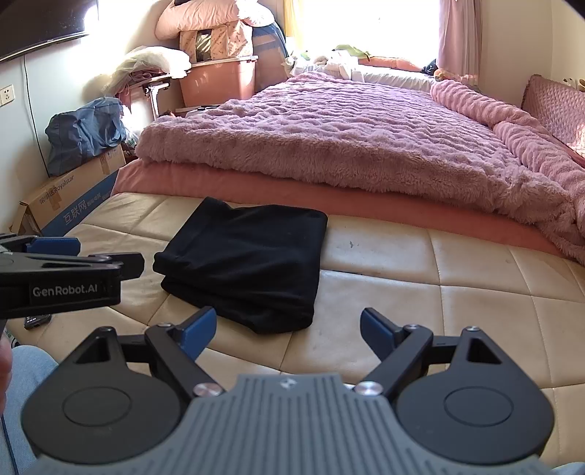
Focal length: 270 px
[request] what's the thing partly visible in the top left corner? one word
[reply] TV
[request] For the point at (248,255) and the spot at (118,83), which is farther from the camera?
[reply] the spot at (118,83)
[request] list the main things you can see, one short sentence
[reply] A bed with fluffy bedding, a folded black cloth, a cardboard box, bags, part of a TV, a curtain and the dark gripper.
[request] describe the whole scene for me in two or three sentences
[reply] This is a bedroom with a bed covered by a fluffy mauve blanket, and a folded black cloth lies on the padded beige surface in front of it. Bags, a cardboard box and piled-up belongings sit along the left side, with a bright window at the back. Dark gripper parts show along the bottom and left edges.
